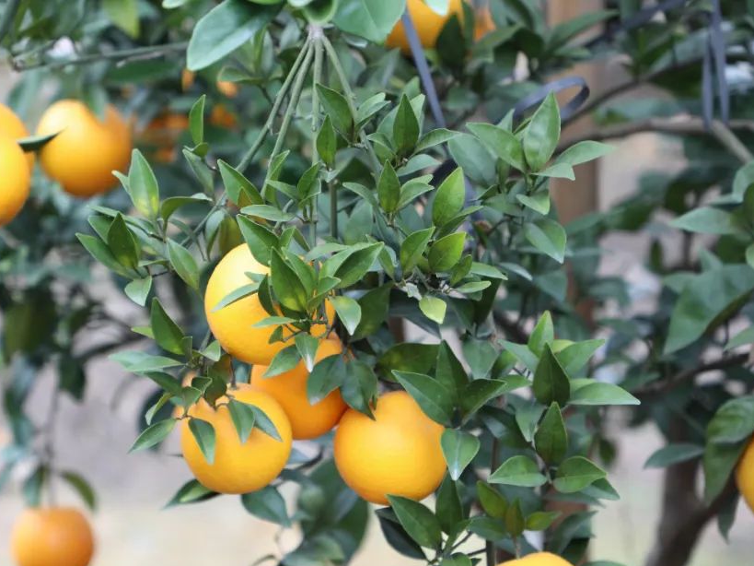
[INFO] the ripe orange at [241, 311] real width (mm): 68
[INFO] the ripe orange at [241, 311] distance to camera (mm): 878
